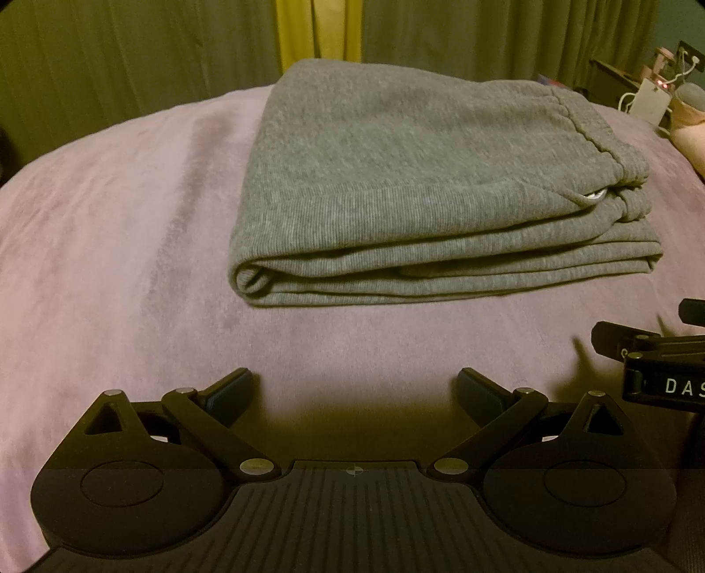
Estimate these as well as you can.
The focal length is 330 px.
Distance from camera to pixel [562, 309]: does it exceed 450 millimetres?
no
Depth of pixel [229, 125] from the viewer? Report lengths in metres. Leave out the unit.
0.284
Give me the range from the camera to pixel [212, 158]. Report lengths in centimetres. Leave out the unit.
25.2
